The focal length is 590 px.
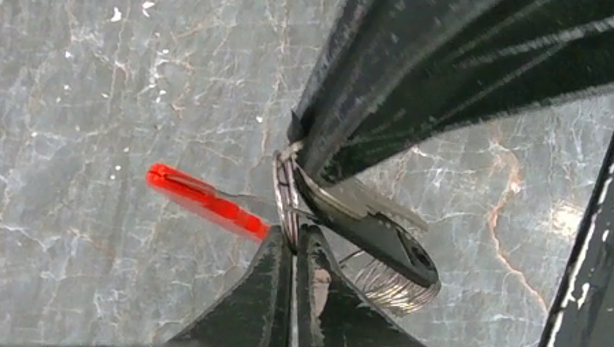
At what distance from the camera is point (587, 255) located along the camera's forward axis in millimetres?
348

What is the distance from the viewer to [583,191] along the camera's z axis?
35.8 cm

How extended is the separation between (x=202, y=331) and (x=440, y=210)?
298 millimetres

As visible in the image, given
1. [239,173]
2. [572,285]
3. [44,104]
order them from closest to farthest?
[572,285]
[239,173]
[44,104]

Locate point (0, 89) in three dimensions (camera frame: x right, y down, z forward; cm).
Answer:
(-22.8, -6.2, 43.5)

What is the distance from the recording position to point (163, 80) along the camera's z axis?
16.41 inches

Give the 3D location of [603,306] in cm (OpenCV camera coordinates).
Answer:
(17.0, 7.6, 34.0)

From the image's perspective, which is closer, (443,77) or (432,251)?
(443,77)

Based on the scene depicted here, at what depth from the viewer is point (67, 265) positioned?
394 mm

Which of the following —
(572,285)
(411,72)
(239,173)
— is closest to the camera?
(411,72)

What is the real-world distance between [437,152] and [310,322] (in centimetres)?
30.2

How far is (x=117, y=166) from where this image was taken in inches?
15.99

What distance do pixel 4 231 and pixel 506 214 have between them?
1.094ft

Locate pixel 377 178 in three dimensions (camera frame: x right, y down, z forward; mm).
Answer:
(45, 3, 377)

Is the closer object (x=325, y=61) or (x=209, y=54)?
(x=325, y=61)

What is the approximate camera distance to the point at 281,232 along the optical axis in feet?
0.448

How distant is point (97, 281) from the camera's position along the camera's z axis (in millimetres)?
388

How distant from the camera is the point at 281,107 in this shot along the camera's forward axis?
399mm

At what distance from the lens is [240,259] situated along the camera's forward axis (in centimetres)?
37.8

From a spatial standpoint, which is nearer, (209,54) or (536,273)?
(536,273)

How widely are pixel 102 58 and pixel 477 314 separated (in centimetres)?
31.1

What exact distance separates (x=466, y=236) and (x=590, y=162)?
0.088 meters

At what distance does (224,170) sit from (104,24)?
151 millimetres
